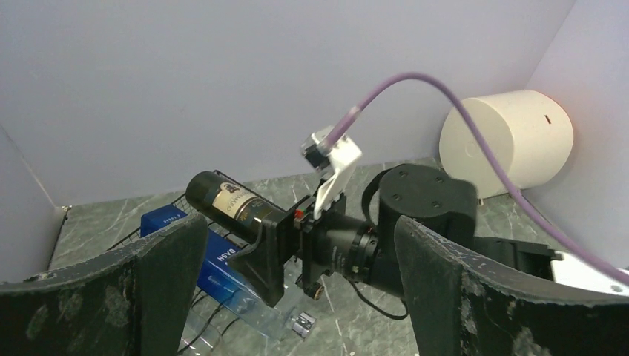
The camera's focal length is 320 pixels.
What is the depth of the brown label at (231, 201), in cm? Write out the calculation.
Real size ≈ 5.3 cm
Edges: (225, 213), (240, 186)
Apparent size = √((240 - 225)² + (213 - 186)²) = 31 px
Depth = focal length · real size / apparent size = 320 · 5.3 / 31 = 54.7 cm
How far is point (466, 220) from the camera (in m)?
0.215
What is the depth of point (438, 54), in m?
0.722
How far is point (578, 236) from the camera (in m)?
0.782
